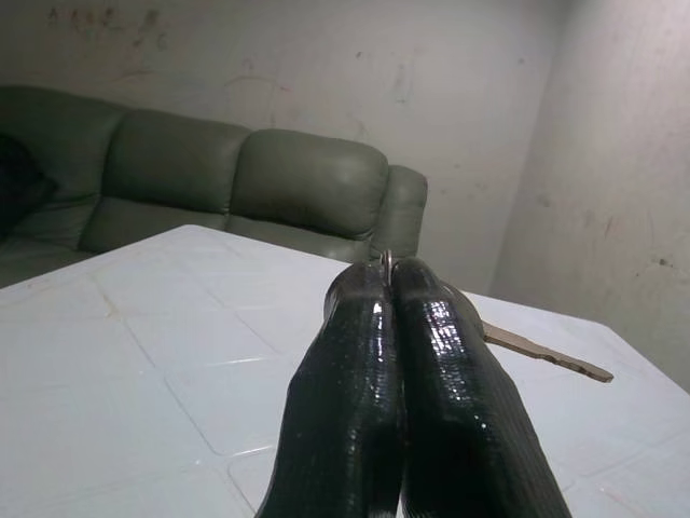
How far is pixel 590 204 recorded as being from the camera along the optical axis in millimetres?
1073

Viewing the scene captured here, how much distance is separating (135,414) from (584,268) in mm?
1018

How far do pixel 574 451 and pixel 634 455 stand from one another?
0.188 ft

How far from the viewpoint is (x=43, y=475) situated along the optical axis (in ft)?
0.803

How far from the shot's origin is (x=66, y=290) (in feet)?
1.534

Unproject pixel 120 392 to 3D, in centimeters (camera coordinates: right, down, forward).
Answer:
(-16.3, 10.2, 32.4)

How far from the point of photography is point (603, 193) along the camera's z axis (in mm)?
1021

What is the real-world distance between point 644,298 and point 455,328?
3.037ft

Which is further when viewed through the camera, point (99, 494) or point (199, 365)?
point (199, 365)

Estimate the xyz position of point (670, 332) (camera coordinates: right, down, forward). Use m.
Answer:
(0.555, 0.136, 0.744)

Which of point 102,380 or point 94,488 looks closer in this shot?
point 94,488

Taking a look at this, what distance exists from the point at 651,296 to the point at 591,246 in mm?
244

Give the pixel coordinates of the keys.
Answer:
[546,352]

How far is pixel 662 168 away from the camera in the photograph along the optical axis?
2.762ft

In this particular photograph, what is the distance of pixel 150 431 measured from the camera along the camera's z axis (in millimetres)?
292

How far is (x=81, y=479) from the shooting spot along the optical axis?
24.6 cm

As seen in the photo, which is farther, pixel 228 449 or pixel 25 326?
pixel 25 326

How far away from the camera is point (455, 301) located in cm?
7.7
